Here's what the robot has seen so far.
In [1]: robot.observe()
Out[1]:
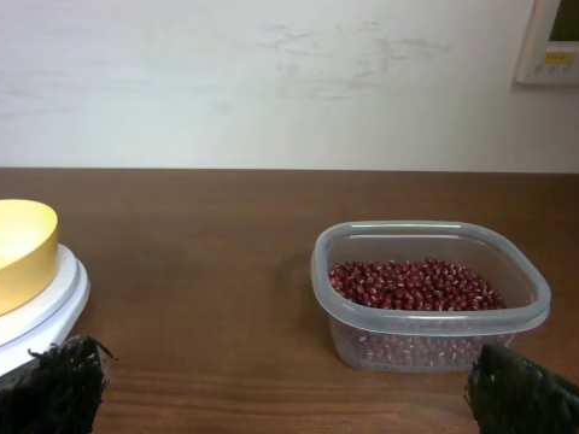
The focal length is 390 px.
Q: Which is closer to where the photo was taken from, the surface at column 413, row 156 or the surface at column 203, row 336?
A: The surface at column 203, row 336 is nearer the lens.
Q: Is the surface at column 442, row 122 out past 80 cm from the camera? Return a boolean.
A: False
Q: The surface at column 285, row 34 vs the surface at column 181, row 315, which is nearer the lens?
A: The surface at column 181, row 315, by the look of it.
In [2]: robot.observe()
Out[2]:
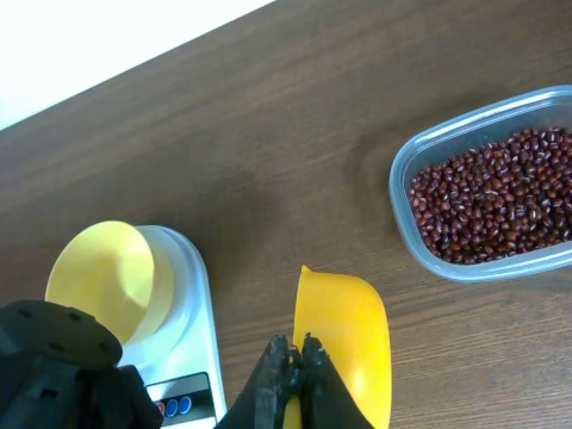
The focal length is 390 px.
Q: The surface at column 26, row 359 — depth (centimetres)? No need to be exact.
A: The surface at column 26, row 359 sits about 16 cm away.
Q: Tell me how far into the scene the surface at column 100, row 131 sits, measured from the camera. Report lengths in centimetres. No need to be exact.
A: It's roughly 53 cm from the lens.
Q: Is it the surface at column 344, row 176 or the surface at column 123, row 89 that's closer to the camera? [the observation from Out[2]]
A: I'd say the surface at column 344, row 176.
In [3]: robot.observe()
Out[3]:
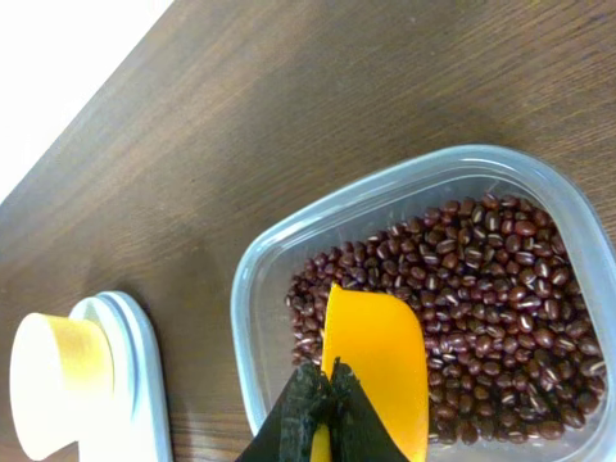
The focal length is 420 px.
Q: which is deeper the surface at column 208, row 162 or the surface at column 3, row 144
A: The more distant is the surface at column 3, row 144.
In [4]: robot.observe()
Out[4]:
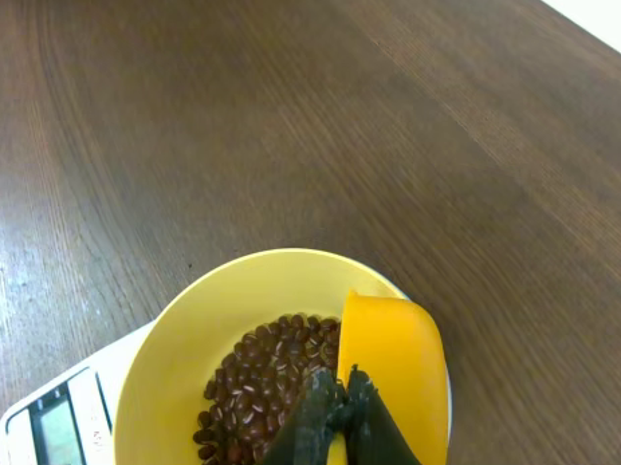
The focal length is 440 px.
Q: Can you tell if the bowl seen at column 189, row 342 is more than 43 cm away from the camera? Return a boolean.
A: False
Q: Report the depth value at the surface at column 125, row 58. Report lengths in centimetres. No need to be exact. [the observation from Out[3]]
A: The camera is 48 cm from the surface at column 125, row 58.
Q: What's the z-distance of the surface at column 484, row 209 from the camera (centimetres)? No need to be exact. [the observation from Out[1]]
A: About 52 cm.
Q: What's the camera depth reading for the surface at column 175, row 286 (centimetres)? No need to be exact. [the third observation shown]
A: Roughly 38 cm.
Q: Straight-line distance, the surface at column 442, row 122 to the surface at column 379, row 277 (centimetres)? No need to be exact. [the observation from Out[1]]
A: They're about 37 cm apart.
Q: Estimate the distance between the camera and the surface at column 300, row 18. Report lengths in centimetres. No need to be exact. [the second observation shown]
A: Looks like 47 cm.
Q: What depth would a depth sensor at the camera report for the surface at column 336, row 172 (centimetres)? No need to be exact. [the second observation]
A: Depth: 39 cm.
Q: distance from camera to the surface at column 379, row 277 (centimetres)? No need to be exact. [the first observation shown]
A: Roughly 32 cm from the viewpoint.
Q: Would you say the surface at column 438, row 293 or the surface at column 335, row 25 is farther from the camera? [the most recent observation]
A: Looks like the surface at column 335, row 25.
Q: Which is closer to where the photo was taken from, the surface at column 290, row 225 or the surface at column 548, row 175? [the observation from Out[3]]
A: The surface at column 548, row 175, it seems.
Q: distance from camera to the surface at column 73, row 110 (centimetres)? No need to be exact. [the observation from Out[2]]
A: That's 57 cm.
